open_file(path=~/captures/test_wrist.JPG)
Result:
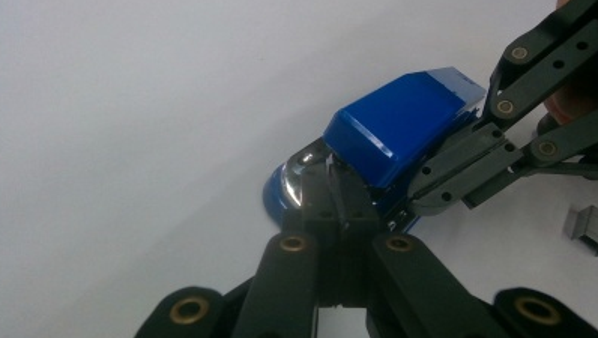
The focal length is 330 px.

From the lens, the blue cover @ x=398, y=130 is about 8.9 centimetres away.
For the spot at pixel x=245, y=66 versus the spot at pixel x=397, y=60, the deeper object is the spot at pixel x=397, y=60.
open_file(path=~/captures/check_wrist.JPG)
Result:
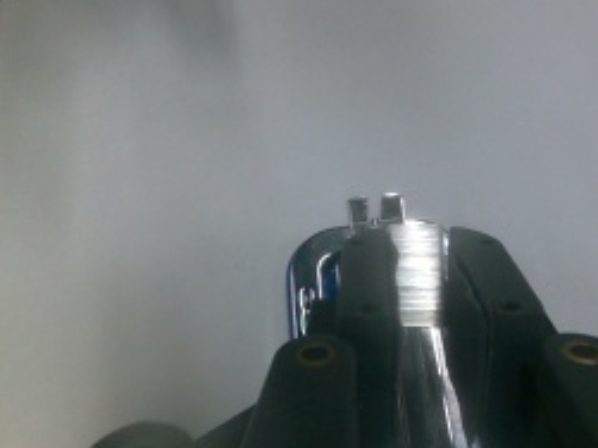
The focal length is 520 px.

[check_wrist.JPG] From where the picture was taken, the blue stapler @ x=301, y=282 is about 15.1 centimetres away.
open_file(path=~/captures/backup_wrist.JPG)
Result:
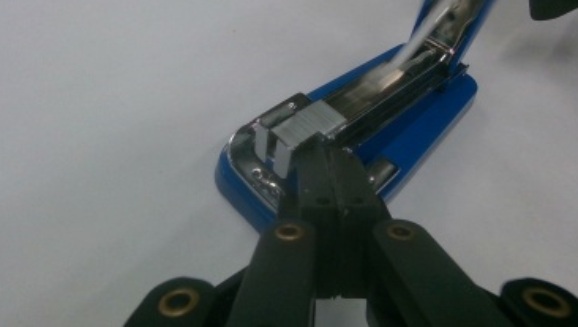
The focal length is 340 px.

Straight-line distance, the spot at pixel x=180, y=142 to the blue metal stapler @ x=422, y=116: 10.6 centimetres.
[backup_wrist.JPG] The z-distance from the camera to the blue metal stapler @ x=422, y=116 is 15.2 centimetres.
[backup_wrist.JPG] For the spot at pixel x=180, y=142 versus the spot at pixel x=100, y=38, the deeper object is the spot at pixel x=100, y=38.
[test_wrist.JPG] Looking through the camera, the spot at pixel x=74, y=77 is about 16.3 centimetres away.
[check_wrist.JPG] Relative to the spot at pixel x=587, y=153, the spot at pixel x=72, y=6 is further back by 6.9 centimetres.
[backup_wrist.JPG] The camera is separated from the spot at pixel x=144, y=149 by 14.0 centimetres.
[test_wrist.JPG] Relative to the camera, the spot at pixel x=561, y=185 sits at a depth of 19.0 centimetres.
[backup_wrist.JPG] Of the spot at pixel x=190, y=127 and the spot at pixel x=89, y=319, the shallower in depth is the spot at pixel x=89, y=319.
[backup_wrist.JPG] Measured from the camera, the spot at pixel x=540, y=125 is 17.4 centimetres away.
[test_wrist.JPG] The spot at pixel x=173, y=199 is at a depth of 13.5 centimetres.
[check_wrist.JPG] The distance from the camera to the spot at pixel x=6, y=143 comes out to 21.5 centimetres.
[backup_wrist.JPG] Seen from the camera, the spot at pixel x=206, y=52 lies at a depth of 18.1 centimetres.
